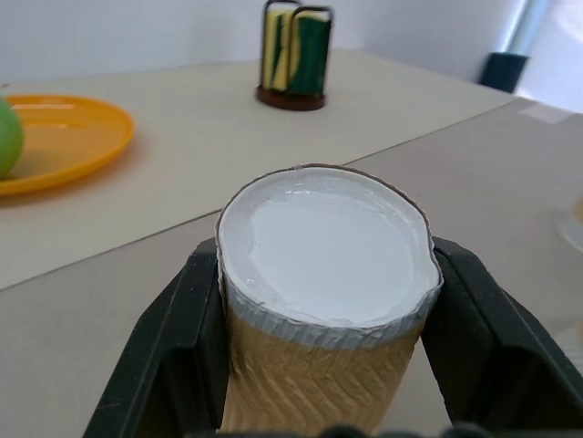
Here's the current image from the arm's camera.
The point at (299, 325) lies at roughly 2.5 inches from the camera.
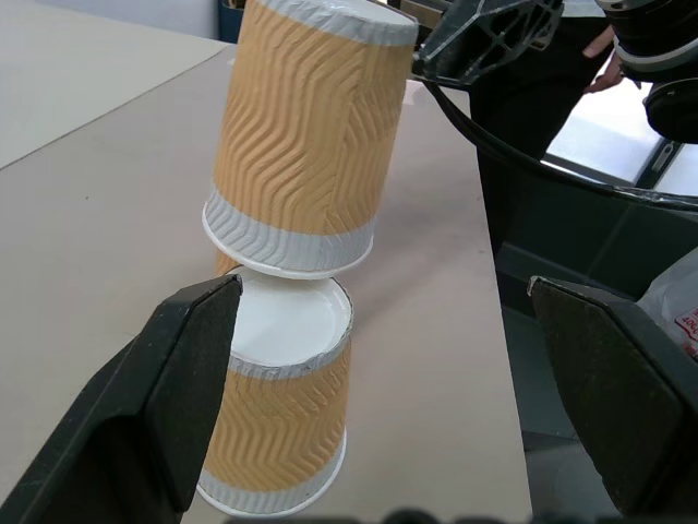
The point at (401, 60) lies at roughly 4.9 inches from the camera.
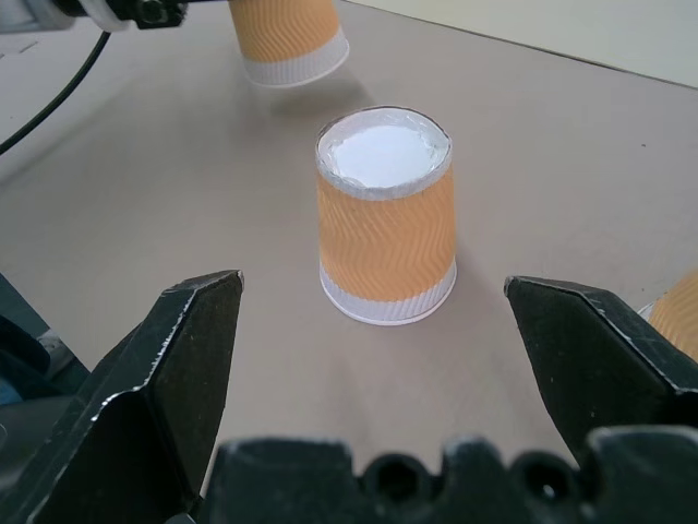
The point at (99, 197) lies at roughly 11.9 inches from the camera.
